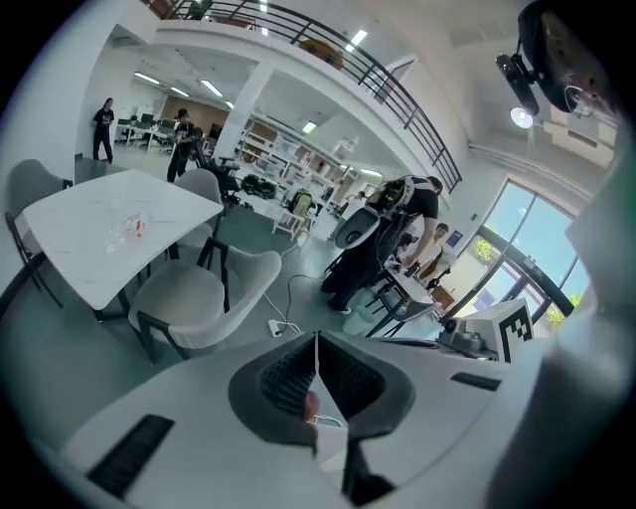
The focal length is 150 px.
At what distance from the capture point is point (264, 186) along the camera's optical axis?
2568 millimetres

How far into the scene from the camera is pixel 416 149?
2534 mm

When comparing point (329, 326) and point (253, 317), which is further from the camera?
point (329, 326)

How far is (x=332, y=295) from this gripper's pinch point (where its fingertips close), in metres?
1.861

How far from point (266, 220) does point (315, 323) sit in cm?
207.9

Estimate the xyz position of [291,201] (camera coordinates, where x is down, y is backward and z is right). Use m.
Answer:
(-0.867, -2.277, -0.400)

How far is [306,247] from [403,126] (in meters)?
3.153

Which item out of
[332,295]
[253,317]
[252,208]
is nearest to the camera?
[253,317]

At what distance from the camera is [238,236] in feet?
6.131

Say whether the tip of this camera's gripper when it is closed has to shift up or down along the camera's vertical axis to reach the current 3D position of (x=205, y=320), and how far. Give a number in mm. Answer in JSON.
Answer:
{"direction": "down", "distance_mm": 222}

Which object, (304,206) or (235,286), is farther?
(304,206)

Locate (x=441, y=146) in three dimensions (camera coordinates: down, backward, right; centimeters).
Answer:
(-279.4, -266.2, 316.9)

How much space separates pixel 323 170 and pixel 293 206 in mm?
996

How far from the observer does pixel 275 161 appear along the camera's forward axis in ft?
7.351

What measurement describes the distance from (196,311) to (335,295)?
1379 mm

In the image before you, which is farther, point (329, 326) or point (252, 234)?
point (252, 234)

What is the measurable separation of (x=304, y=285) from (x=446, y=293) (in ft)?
12.122

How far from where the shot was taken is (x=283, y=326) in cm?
119.6

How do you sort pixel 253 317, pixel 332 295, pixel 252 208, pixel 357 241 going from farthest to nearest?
pixel 252 208
pixel 332 295
pixel 357 241
pixel 253 317

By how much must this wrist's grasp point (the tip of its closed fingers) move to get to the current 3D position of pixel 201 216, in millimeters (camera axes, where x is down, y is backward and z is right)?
(-226, -434, -506)

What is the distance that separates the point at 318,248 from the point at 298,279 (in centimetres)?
120.4

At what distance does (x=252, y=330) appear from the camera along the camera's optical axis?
3.382ft

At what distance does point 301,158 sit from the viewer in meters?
2.416

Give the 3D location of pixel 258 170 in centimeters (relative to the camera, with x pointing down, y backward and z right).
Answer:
(-146.3, -227.1, -99.0)

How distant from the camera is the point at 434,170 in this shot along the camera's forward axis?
2.940m

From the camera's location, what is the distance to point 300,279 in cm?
183.9

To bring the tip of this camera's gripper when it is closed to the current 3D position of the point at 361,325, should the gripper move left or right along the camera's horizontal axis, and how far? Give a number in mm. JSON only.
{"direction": "right", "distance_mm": 433}
